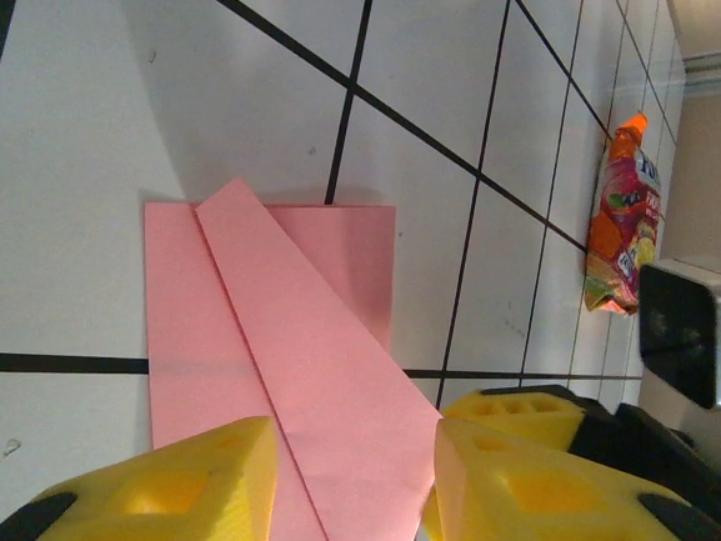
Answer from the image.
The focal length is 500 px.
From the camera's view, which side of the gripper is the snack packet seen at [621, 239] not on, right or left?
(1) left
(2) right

1

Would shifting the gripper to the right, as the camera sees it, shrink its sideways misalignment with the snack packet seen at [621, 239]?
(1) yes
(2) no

1

